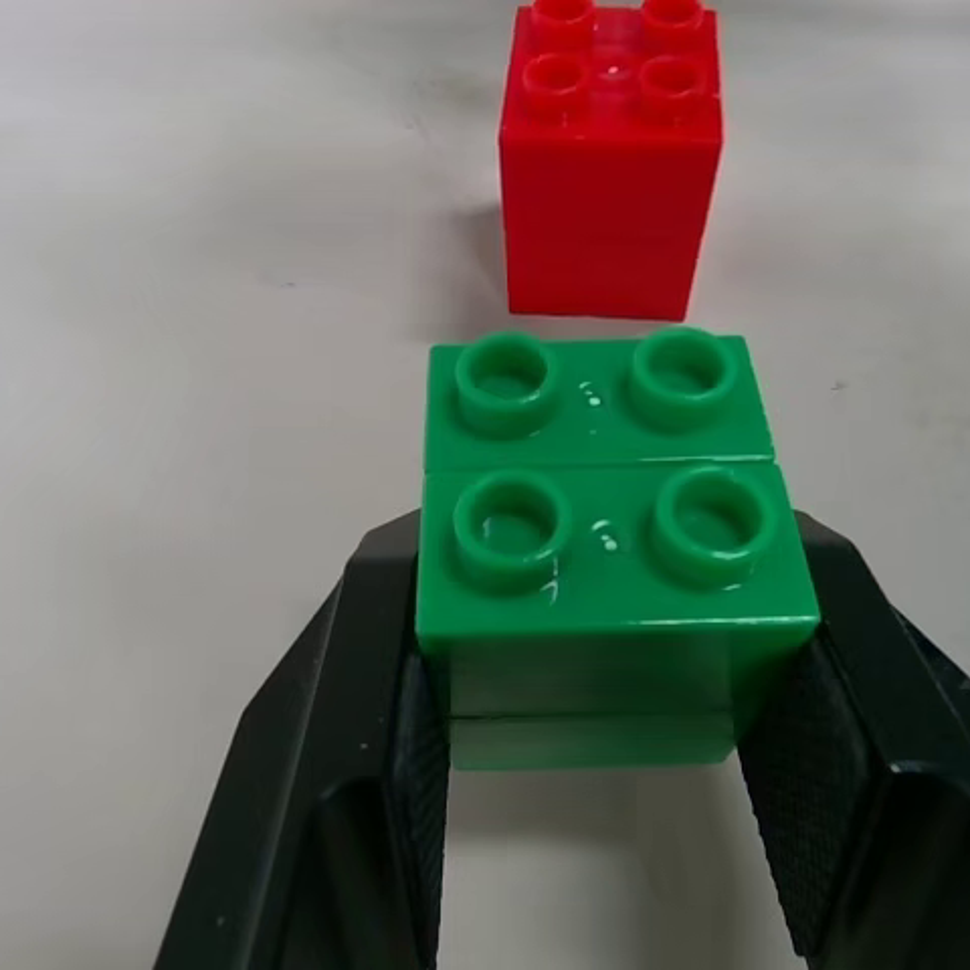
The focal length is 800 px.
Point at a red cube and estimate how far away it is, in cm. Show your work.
Position in the image: (613, 152)
Endpoints: (500, 160), (718, 160)
Apparent size = 718 − 500 = 218 px
Real size ≈ 3.1 cm
Distance from the camera = focal length × real size ÷ apparent size = 800 × 3.1 ÷ 218 = 11.4 cm
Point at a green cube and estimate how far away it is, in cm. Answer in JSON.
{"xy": [609, 548], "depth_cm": 7.0}
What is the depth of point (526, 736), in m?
0.084
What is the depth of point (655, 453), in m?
0.075
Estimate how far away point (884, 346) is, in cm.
13.2
